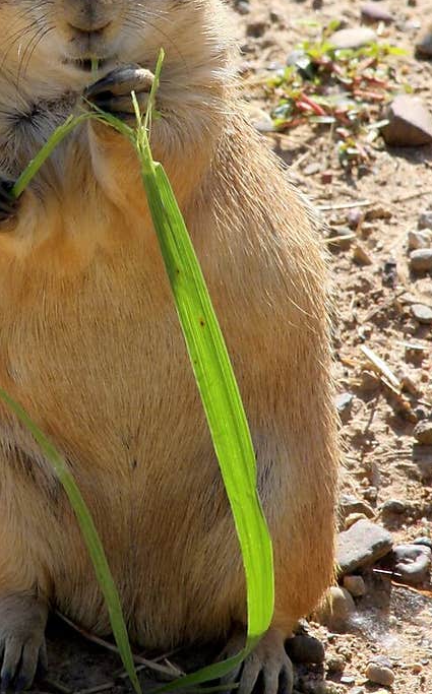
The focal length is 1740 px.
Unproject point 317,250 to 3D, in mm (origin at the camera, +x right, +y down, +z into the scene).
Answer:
(325, -310, 5591)

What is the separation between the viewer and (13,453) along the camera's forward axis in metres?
5.33

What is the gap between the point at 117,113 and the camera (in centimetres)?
454

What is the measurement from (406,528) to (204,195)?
157 centimetres

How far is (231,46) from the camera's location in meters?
5.18

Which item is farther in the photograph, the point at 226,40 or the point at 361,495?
the point at 361,495

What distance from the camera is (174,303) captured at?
499cm

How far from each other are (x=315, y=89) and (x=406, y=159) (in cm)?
51

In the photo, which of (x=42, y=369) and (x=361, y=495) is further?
(x=361, y=495)

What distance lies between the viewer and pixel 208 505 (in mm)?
5367

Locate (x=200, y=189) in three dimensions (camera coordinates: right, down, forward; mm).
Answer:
(-45, -467, 5158)

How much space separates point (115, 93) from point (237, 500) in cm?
111

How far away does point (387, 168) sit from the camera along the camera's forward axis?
22.8ft

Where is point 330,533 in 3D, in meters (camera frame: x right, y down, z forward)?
(0.36, 0.58, 5.45)

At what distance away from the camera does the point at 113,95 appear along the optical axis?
4.53m

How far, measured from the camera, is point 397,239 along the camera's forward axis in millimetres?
6702

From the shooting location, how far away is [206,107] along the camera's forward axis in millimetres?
4999

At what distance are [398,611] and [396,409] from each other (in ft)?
2.68

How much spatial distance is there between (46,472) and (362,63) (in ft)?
8.85

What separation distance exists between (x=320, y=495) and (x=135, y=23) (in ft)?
5.21

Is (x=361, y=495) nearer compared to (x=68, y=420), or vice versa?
(x=68, y=420)
